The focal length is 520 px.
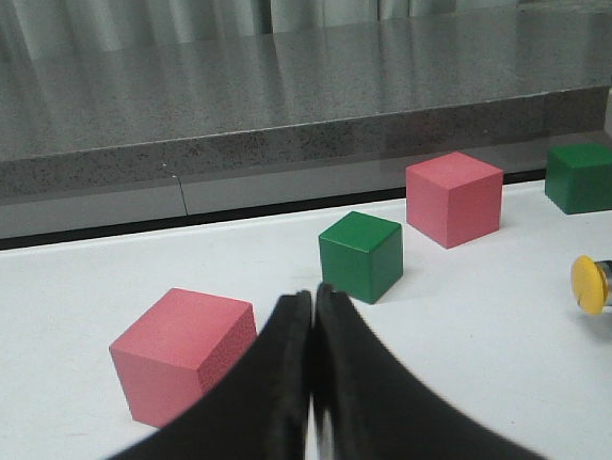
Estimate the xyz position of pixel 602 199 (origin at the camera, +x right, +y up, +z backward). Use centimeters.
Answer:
(27.5, 2.9, -48.3)

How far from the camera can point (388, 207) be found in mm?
543

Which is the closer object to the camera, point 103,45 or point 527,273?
point 527,273

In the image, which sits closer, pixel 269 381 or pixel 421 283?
pixel 269 381

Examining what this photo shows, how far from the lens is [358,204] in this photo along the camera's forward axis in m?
0.570

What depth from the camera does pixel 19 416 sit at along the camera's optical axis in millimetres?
351

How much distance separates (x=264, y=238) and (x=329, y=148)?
0.110 m

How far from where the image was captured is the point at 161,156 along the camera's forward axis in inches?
20.16

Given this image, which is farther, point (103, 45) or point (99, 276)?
point (103, 45)

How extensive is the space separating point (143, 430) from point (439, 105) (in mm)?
382

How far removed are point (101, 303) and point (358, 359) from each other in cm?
40.7

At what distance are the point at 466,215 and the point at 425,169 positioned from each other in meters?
0.056

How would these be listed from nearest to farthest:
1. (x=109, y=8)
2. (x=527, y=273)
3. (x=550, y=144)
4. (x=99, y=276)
1. (x=527, y=273)
2. (x=99, y=276)
3. (x=550, y=144)
4. (x=109, y=8)

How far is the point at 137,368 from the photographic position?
303 millimetres

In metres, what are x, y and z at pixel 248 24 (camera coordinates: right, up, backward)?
(-0.118, 0.427, -1.073)

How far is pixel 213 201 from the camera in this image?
0.556m

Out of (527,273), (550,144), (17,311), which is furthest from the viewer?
(550,144)

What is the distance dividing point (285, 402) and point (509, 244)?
0.424 meters

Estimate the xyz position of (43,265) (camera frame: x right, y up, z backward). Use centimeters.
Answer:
(-25.6, -3.4, -51.8)

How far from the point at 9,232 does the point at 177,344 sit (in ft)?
1.133

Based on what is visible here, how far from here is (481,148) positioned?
536mm

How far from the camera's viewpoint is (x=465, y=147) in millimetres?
532

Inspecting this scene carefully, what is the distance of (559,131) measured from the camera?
53.0 cm
